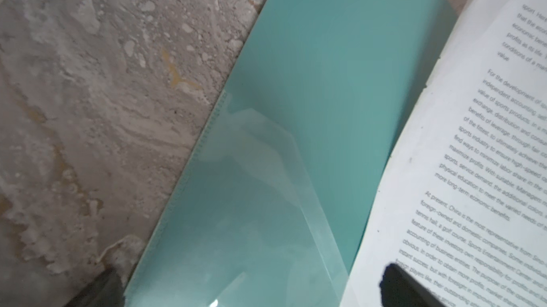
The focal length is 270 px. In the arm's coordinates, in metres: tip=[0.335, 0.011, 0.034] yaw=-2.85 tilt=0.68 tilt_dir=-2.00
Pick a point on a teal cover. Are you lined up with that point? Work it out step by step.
Teal cover: pixel (235, 287)
Where the gripper would land if lowered vertically: (220, 253)
Offset right in the image ~ 0.007 m
Offset up in the image ~ -0.016 m
Image right, in the arm's axes = (cos(yaw), sin(yaw)) = (cos(-2.85), sin(-2.85)) = (-0.958, -0.287)
Image up, in the arm's axes = (-sin(yaw), cos(yaw)) = (0.287, -0.958)
Move = offset right * image right + offset up * image up = 0.007 * (-0.958, -0.287) + (-0.016) * (0.287, -0.958) = (-0.011, 0.013) m
Target = tip + move = (0.335, 0.011) + (-0.011, 0.013) = (0.324, 0.024) m
Length of the move = sqrt((-0.011)**2 + 0.013**2) = 0.017 m
Lined up (within 0.02 m)? 0.017 < 0.02, so yes
